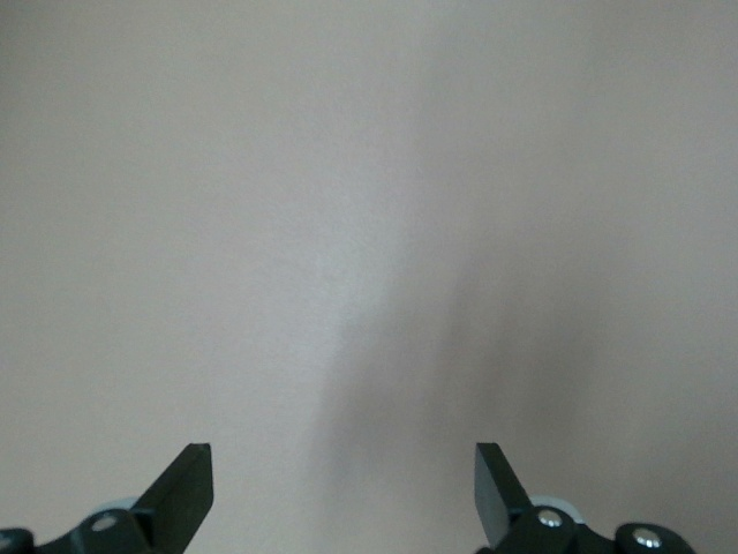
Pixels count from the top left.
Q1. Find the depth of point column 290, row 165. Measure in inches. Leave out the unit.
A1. 10.6

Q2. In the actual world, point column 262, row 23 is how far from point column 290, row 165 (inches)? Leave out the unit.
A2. 3.5

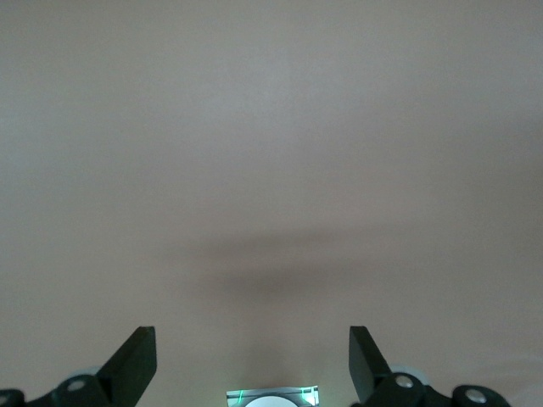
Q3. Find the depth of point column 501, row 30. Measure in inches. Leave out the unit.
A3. 21.7

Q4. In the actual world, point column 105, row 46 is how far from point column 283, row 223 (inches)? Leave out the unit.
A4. 17.3

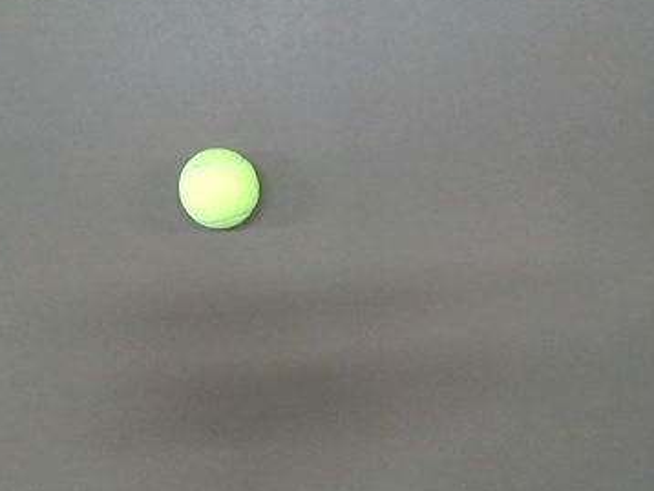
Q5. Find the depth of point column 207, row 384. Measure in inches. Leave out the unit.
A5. 25.4

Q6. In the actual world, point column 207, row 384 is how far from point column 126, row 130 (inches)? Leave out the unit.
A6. 9.4

